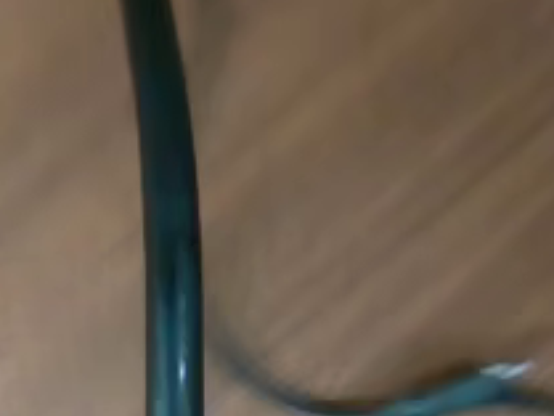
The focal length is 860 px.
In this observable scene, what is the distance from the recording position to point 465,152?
367mm

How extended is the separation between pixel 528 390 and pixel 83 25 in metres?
0.248

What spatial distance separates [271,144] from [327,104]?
0.029 meters

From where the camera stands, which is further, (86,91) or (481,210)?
(86,91)

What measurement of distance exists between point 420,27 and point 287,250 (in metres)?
0.113

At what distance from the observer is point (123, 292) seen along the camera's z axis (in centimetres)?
36.4

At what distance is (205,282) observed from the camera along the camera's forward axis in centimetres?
36.2

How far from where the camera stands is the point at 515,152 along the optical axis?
0.365m

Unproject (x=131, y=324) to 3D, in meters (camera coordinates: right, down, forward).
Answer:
(-0.062, 0.049, 0.361)

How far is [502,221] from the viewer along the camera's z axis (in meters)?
0.359

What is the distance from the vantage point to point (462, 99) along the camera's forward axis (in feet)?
1.222

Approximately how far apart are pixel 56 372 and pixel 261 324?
3.51 inches

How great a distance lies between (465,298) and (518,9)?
0.416 feet

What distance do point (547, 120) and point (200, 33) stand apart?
0.153m

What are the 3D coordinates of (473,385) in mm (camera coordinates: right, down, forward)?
(75, 69, 345)

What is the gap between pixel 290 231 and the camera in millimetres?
365

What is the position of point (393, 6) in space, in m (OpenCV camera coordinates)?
(0.050, -0.088, 0.385)

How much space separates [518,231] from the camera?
35.7 cm

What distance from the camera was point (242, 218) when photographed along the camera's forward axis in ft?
1.206
